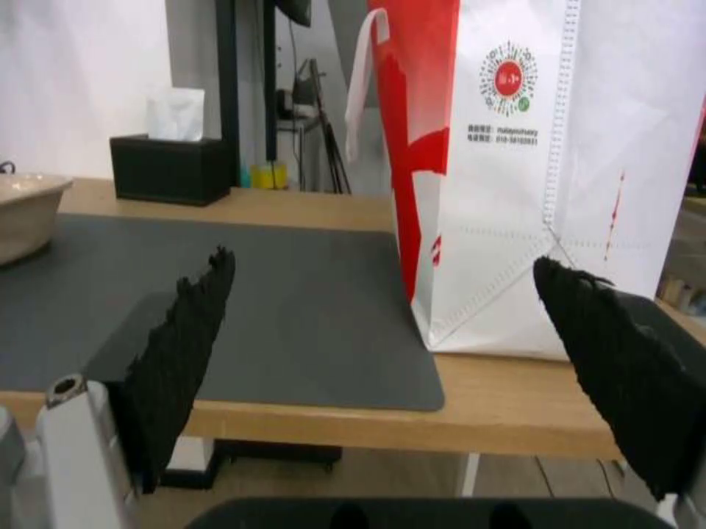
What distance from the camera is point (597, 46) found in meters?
0.286

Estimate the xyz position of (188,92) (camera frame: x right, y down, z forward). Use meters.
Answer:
(-0.356, -0.282, 0.770)

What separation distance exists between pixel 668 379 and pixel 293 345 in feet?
1.042

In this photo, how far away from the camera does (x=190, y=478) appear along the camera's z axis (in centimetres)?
116.1

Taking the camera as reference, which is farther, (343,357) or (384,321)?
(384,321)

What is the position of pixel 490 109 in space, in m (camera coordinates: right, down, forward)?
(0.119, -0.101, 0.307)

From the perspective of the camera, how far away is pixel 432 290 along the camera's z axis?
0.349 meters

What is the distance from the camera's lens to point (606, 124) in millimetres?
295

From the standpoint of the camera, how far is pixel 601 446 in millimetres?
301

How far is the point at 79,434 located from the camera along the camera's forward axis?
6.2 centimetres

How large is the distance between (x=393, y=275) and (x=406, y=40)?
0.240 m

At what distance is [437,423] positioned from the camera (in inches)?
11.74

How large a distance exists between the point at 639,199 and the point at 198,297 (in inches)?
14.20

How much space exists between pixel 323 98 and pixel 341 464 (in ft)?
7.619

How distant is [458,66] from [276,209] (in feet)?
1.674

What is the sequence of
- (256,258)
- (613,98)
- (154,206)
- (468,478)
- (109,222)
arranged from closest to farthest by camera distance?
(613,98) → (256,258) → (109,222) → (154,206) → (468,478)

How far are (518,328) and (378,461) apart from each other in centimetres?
105.8

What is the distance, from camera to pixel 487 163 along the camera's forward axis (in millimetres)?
315

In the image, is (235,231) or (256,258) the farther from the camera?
(235,231)

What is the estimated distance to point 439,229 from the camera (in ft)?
1.099

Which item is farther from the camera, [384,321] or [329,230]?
[329,230]

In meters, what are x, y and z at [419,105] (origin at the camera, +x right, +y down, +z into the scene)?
(0.063, -0.113, 0.334)

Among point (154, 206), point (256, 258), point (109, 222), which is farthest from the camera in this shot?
point (154, 206)
